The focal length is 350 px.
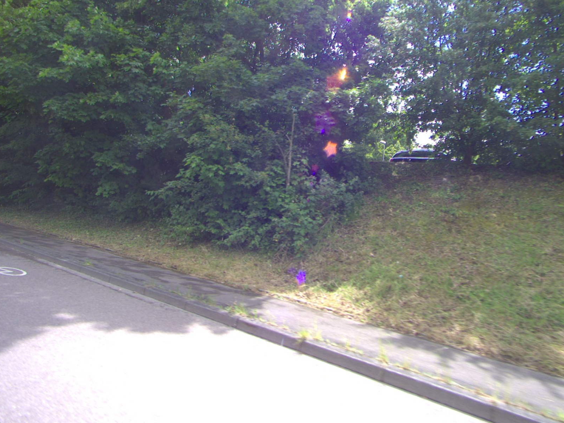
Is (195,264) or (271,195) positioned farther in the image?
(271,195)

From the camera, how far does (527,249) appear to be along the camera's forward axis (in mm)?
6729

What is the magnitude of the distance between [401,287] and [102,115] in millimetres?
9156

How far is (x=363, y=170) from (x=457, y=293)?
5.86 metres

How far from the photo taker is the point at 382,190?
35.2 feet

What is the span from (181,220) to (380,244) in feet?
17.6

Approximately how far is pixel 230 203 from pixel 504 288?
6498 mm

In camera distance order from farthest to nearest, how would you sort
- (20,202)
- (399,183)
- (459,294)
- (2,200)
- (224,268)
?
(2,200) > (20,202) > (399,183) > (224,268) > (459,294)

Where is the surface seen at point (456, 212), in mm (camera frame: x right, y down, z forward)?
(4494, 30, 8715)

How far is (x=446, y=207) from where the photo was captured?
9.10 meters

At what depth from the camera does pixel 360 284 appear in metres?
6.56

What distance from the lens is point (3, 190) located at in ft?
53.5

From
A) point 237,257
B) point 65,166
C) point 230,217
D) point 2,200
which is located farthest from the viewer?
point 2,200

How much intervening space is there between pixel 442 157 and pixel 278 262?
8.61 m

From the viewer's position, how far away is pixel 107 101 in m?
10.8

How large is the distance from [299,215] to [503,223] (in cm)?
480

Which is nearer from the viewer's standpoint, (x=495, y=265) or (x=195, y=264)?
(x=495, y=265)

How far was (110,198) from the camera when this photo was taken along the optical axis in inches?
483

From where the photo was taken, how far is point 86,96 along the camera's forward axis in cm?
1076

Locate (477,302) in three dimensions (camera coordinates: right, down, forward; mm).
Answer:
(3206, 1443, 5487)

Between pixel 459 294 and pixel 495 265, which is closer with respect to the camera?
pixel 459 294

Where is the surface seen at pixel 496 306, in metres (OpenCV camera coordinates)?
(3.40, 1.45, 5.28)

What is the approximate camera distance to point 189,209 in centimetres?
1107
